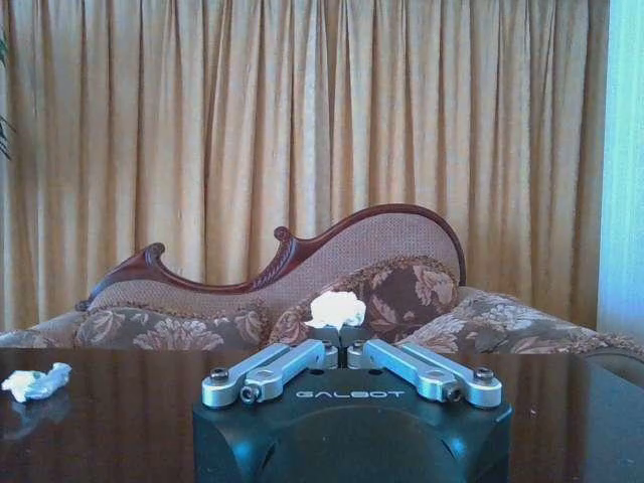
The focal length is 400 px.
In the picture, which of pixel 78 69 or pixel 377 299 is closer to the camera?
pixel 377 299

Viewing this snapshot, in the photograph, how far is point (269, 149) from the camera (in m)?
2.259

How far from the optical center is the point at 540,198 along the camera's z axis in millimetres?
2322

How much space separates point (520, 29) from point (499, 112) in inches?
19.34

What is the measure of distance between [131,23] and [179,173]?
0.880 m

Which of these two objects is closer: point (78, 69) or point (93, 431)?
point (93, 431)

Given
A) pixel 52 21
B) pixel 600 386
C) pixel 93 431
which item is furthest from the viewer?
pixel 52 21

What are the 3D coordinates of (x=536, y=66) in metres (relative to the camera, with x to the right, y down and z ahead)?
(1.287, -1.034, 2.283)

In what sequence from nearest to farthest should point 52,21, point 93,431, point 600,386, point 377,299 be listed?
point 93,431 < point 600,386 < point 377,299 < point 52,21

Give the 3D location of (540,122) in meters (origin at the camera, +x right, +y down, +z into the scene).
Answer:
(1.320, -0.715, 2.302)

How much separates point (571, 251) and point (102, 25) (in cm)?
300.1

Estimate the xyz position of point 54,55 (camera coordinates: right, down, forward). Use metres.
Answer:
(-1.477, -1.057, 2.198)

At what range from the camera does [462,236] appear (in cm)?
228.2

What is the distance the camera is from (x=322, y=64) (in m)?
2.231

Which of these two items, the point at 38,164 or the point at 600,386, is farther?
the point at 38,164

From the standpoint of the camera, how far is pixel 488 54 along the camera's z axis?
7.471 feet

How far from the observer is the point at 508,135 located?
7.577ft

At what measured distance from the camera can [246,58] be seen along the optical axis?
2.234 metres

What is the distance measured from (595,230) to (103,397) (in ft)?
8.845

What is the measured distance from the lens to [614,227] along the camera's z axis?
1806mm

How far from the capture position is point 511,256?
2299 mm

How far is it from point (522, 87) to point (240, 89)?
5.357 feet

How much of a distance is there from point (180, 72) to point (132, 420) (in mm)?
2267
